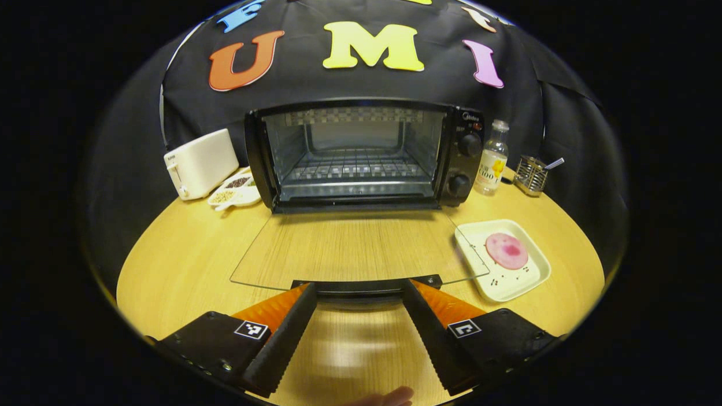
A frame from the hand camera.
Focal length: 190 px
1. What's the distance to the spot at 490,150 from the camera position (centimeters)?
Approx. 29 cm
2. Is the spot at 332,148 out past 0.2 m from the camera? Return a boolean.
True
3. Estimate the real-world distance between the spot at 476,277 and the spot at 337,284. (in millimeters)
Approx. 163 mm
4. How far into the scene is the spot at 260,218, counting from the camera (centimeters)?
Approx. 28 cm
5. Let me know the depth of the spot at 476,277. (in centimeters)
Approx. 17 cm
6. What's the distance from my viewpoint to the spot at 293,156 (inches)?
Approx. 13 in
